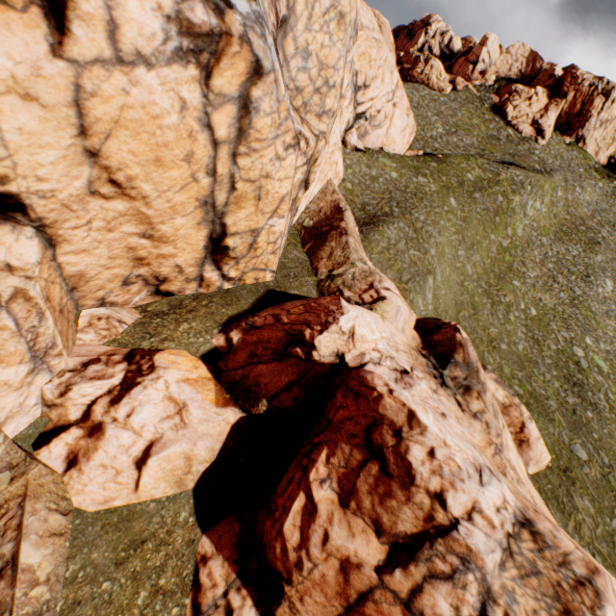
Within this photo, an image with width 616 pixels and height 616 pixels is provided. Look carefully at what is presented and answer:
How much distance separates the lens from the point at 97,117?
8.13 metres

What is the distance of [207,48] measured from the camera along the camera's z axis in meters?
8.73

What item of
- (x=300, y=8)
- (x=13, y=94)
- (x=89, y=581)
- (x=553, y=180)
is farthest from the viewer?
(x=553, y=180)

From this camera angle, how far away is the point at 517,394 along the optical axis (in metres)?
24.6

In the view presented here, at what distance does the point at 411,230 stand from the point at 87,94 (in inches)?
925

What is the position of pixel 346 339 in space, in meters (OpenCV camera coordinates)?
(1.89, 1.52, 14.94)

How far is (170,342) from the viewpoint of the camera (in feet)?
46.8

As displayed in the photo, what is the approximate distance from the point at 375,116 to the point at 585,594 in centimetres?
3570

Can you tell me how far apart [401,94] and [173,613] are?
135ft

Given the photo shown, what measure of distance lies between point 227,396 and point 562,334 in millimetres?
36050

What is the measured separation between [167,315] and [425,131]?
176 ft

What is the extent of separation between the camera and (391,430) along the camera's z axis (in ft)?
34.5

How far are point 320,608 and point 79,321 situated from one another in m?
13.4

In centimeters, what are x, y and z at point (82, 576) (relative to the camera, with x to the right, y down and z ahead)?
(-650, 772, 887)

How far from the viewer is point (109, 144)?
8805 millimetres

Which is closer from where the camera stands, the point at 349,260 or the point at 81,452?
the point at 81,452

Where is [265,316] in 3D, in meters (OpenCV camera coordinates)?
(-2.24, 0.43, 16.14)

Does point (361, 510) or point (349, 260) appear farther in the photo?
point (349, 260)

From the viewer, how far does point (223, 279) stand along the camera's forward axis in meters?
17.1

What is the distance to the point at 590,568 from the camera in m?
9.90

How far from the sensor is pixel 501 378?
82.1ft

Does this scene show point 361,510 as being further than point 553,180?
No

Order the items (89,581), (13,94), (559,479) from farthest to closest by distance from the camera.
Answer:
(559,479)
(89,581)
(13,94)
